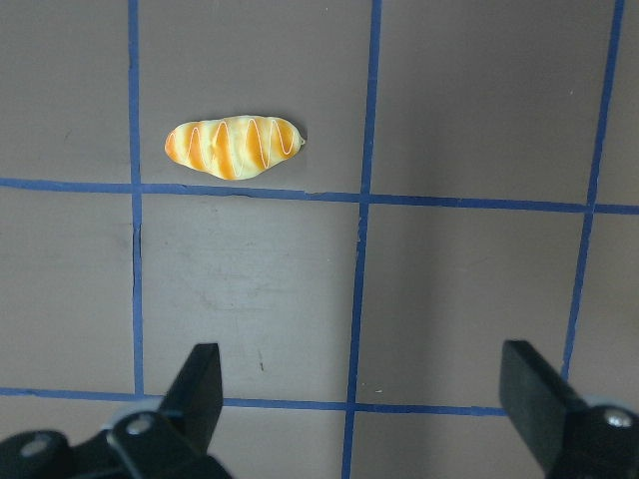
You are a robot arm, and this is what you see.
In this picture, how far from the camera is pixel (219, 151)? Roughly is fine. 447 millimetres
Quick one: depth of pixel (421, 426)? Roughly is fine. 537 millimetres
Q: distance between pixel (600, 229) and pixel (219, 151)? Roughly is fine. 405 millimetres
Estimate the distance from the camera to pixel (600, 229). Roughly is fine. 498 millimetres
How far away from the viewer does pixel (588, 317) sit? Roughly is fine. 515 millimetres
How far is pixel (380, 344) from where the picture was taken? Roughly is fine. 519 millimetres
Can you estimate how far pixel (380, 344) is from pixel (196, 283)? Roughly is fine. 213 millimetres
